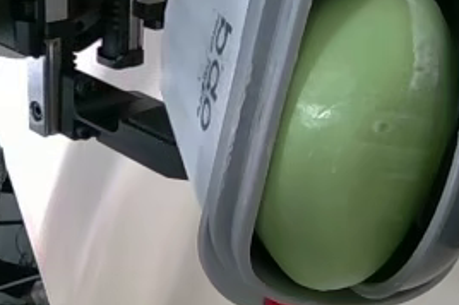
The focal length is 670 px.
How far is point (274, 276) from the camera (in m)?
0.089
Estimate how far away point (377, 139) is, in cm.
7.6
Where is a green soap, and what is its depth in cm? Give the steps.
Position in the image: (370, 101)
Opposite edges: (284, 112), (441, 155)
Apparent span = √((441 - 284)² + (155 - 112)²) = 163 px
Physical span ≈ 1.9 cm
Depth = focal length × physical span / apparent span = 670 × 1.9 / 163 = 7.8 cm
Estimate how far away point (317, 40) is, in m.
0.079
